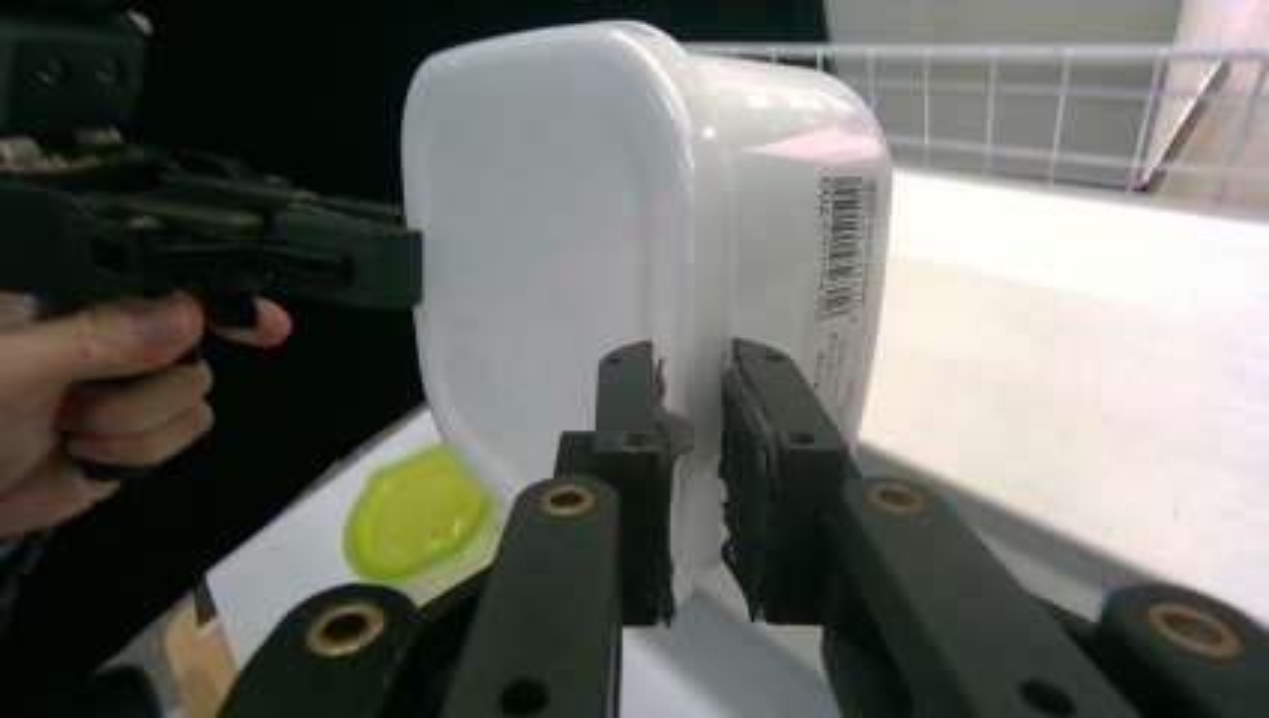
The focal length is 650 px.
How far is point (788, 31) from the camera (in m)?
1.621
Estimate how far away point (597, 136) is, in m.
0.126
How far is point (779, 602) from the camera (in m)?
0.079
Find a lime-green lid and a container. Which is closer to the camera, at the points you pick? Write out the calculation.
Lime-green lid: pixel (420, 510), depth ≈ 49.2 cm
Container: pixel (650, 183), depth ≈ 11.1 cm
Comparison: 11.1 < 49.2
Answer: container
